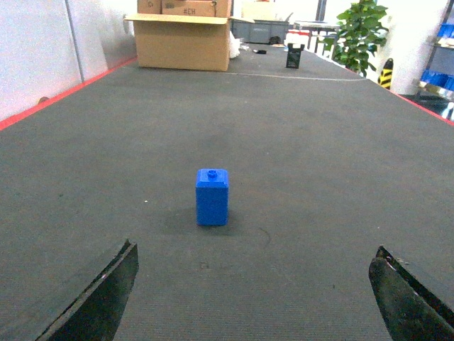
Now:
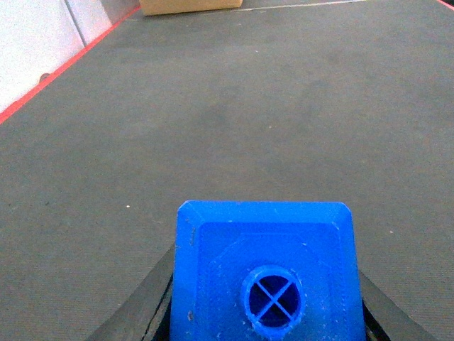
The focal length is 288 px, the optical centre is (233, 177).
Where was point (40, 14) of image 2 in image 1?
[52, 47]
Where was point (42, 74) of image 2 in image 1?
[42, 98]
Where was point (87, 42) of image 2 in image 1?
[85, 79]
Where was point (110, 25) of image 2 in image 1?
[106, 69]
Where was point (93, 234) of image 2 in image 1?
[114, 220]
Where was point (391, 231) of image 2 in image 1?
[378, 227]
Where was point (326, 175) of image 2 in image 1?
[320, 188]
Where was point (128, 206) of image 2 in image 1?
[145, 201]
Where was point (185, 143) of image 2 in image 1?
[193, 159]
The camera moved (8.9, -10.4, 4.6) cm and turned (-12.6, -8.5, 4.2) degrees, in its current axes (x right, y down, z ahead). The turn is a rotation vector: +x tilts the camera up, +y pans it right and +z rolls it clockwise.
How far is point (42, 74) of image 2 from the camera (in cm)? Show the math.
Match in image 1: (42, 98)
Lens distortion: small
Corrected for the turn = (42, 98) rotated by (12.6, 8.5, -4.2) degrees = (79, 48)
Parallax in x = 79 - 42 = 37 px
Pixels from centre = 79 - 233 = -154 px
Depth = (focal length * move right - pixels from centre * move ahead) / parallax = (288 * 8.9 - (-154) * 4.6) / 37 = (2563.2 - (-708.4)) / 37 = 3271.6 / 37 = 88.4 cm
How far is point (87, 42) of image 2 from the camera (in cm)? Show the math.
Match in image 1: (85, 79)
Lens distortion: small
Corrected for the turn = (85, 79) rotated by (12.6, 8.5, -4.2) degrees = (115, 22)
Parallax in x = 115 - 87 = 28 px
Pixels from centre = 115 - 233 = -118 px
Depth = (focal length * move right - pixels from centre * move ahead) / parallax = (288 * 8.9 - (-118) * 4.6) / 28 = (2563.2 - (-542.8)) / 28 = 3106 / 28 = 110.9 cm
